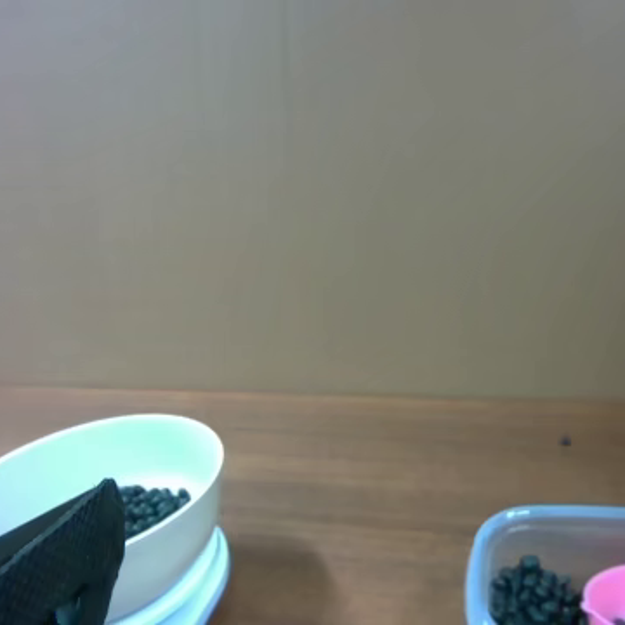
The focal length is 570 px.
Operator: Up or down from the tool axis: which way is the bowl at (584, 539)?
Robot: Down
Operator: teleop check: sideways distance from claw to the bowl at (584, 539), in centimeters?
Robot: 11.4 centimeters to the right
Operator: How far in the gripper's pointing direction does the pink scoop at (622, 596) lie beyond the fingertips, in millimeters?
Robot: About 150 millimeters
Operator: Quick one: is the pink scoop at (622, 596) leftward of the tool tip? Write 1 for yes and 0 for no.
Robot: 0
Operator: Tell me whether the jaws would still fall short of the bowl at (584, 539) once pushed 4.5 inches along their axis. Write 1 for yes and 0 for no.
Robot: 1
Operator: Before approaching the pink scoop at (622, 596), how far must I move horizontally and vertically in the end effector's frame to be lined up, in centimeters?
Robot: 12.6 centimeters to the right, 20.7 centimeters down
